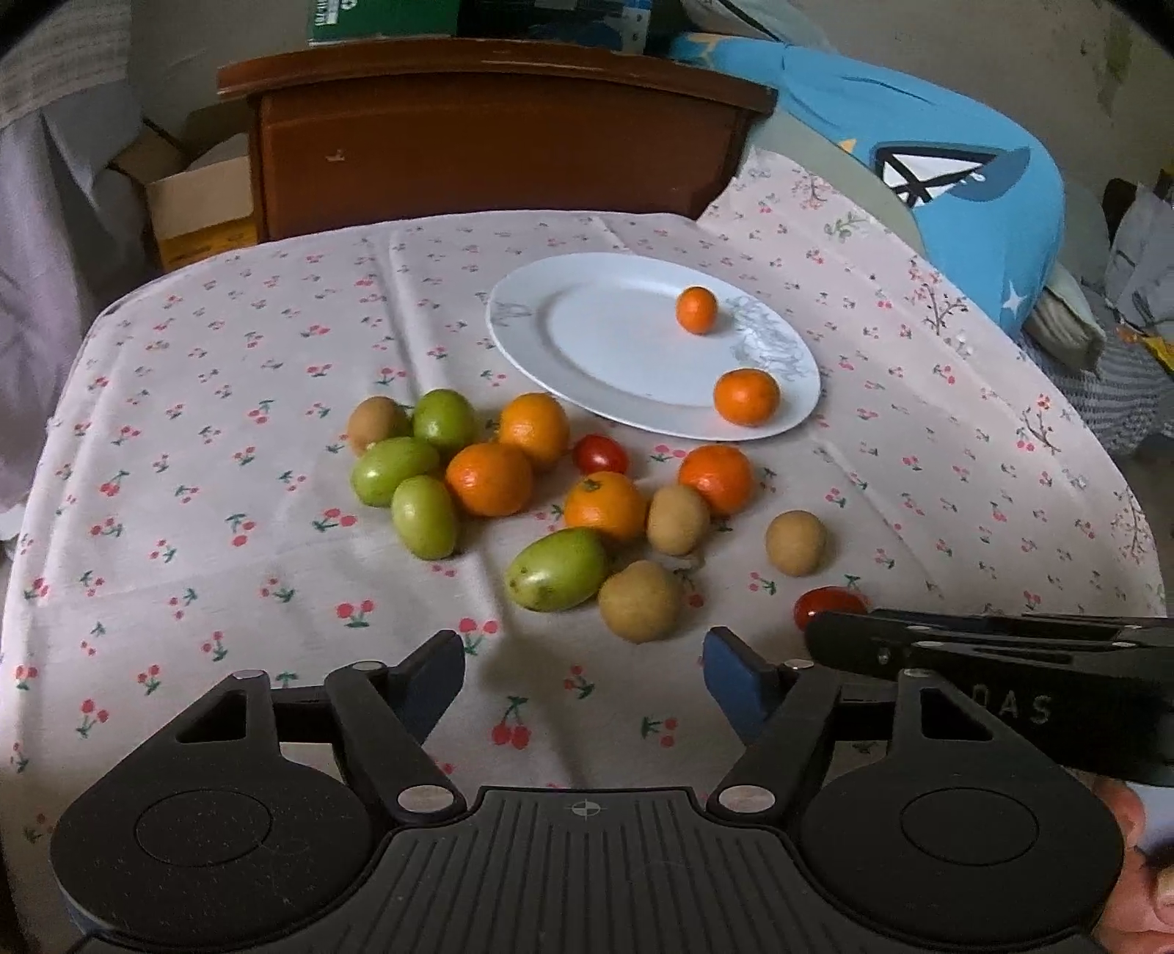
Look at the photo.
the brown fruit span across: 1.2 inches
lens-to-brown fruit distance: 6.9 inches
